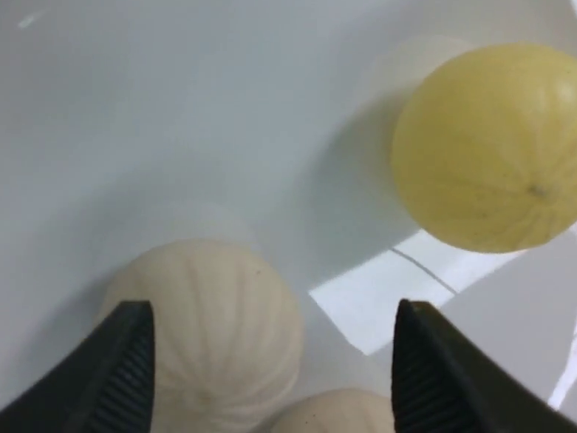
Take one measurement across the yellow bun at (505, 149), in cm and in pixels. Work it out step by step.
Actual size ≈ 5.0 cm
Edges: (462, 54), (548, 241)
Size in pixels = √((548 - 462)² + (241 - 54)²) = 206 px
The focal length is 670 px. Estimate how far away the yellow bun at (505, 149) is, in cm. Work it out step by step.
Distance = focal length · actual size / size in pixels = 670 · 5.0 / 206 = 16.3 cm
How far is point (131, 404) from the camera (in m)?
0.10
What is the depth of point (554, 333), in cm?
21.8
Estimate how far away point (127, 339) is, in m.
0.10
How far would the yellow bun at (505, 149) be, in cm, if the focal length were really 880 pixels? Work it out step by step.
Distance = focal length · actual size / size in pixels = 880 · 5.0 / 206 = 21.4 cm
